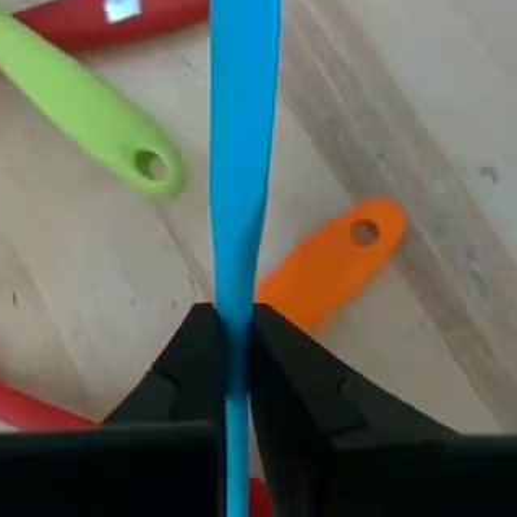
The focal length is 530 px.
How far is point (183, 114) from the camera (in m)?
0.147
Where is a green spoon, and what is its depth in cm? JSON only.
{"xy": [114, 130], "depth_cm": 12.9}
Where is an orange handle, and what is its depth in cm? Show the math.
Location: (328, 268)
Edge pixels: (311, 235), (362, 287)
Apparent size = sqrt((362 - 311)**2 + (287 - 235)**2) = 73 px
Physical size ~ 1.7 cm
Depth = focal length * physical size / apparent size = 530 * 1.7 / 73 = 12.3 cm
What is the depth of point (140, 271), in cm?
14.7
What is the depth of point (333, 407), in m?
0.064
